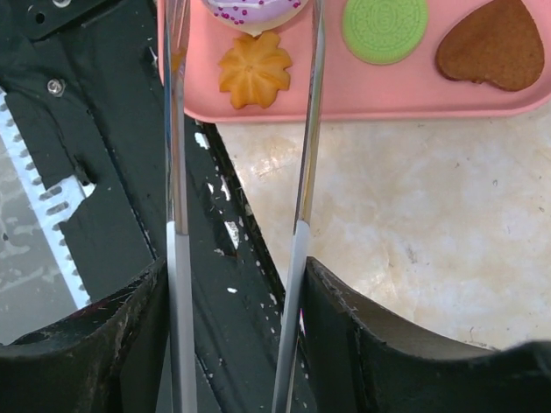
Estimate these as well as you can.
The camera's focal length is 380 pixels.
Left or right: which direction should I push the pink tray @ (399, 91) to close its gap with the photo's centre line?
Left.
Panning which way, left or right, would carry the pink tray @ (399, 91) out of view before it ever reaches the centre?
Left.
